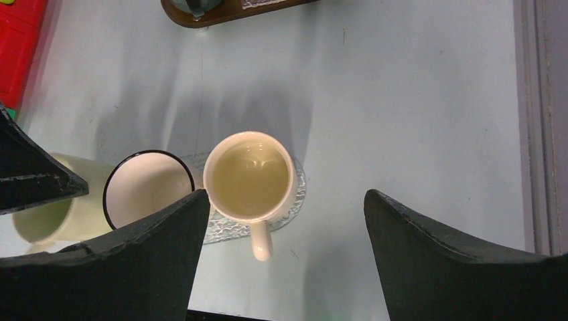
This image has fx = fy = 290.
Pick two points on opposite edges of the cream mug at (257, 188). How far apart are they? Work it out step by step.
Physical span ≈ 8.4 cm
Edge pixels: (225, 216), (292, 159)
Span in the image = √((292 - 225)² + (216 - 159)²) = 88 px
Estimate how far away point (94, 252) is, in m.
0.069
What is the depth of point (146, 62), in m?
0.405
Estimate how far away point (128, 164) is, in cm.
27.6
